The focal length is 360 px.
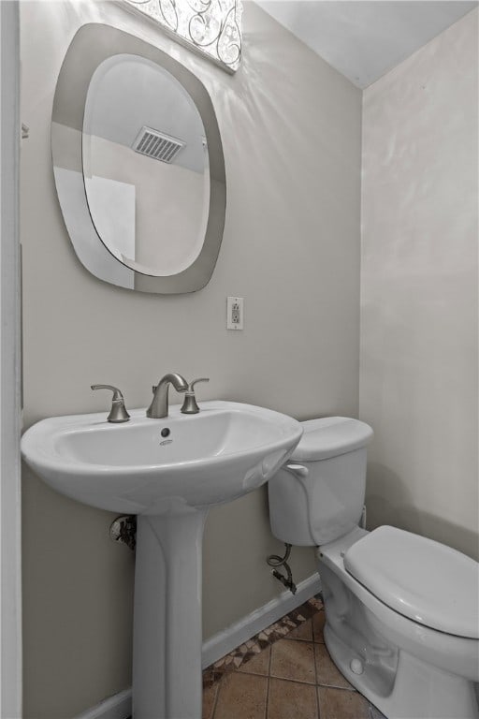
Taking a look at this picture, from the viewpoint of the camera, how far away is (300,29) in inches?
52.3

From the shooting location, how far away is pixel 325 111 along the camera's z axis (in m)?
1.46

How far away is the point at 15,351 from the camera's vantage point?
293mm

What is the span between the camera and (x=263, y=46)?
1262mm

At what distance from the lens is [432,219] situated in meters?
1.38

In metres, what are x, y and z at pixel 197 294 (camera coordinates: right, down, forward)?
(-0.13, -0.20, 1.11)

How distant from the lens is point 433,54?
4.51 ft

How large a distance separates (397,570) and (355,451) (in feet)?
1.17

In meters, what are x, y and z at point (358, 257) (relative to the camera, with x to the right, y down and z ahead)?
(0.55, -0.46, 1.63)

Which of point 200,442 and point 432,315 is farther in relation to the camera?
point 432,315

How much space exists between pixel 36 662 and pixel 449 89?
219cm

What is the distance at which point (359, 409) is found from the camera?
164 centimetres

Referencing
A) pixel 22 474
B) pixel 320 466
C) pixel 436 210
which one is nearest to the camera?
pixel 22 474

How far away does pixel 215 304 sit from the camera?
3.77 feet

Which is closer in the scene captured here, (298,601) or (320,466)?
(320,466)

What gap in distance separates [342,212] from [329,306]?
0.43 m

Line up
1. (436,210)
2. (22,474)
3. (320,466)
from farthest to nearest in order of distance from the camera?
(436,210) → (320,466) → (22,474)

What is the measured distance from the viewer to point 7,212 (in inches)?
11.4

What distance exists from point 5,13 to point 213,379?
0.93 meters

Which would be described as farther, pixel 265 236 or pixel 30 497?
pixel 265 236

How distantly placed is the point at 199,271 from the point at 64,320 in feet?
1.36

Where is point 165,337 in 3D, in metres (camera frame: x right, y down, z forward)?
(-0.22, -0.06, 1.04)

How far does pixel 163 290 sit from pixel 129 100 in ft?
1.70
